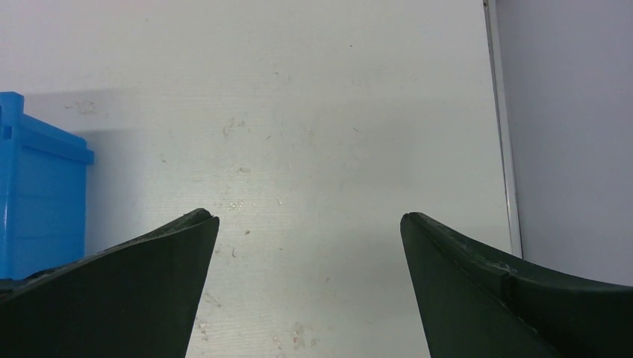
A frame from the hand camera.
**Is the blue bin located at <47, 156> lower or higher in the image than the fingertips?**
higher

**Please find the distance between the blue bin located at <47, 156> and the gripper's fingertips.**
12.1 inches

